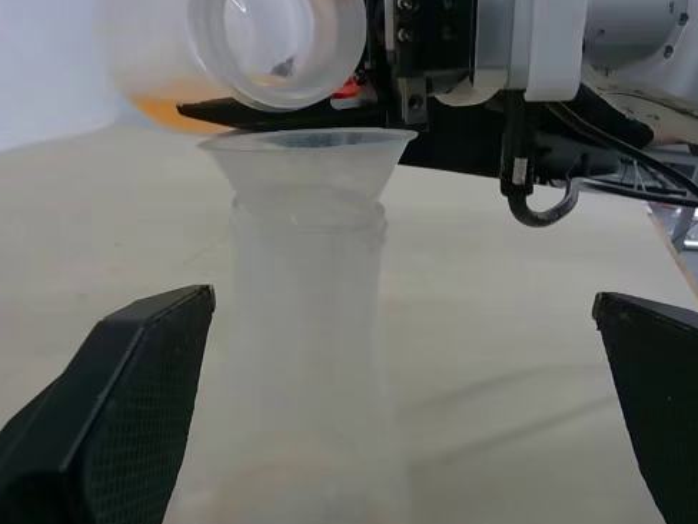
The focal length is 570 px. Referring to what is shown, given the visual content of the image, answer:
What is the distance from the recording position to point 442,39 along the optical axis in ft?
0.53

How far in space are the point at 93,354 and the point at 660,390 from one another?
0.08 metres

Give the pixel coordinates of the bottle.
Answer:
(302, 401)

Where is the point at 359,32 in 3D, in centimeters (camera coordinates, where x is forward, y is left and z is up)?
(17.1, -0.3, 6.9)

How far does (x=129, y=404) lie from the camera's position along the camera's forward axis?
6.7cm

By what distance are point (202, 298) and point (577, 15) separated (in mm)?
131

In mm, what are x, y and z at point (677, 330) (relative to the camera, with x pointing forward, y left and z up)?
(76, -45, -9)

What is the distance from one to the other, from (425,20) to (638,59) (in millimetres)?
126

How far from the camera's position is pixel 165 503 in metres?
0.08

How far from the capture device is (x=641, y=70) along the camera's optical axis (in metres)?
0.24

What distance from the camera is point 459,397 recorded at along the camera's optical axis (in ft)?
0.99

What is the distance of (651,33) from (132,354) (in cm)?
23.9

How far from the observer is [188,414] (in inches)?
3.40

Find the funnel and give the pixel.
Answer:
(306, 145)

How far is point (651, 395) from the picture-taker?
8.1cm

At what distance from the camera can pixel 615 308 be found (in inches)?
3.75
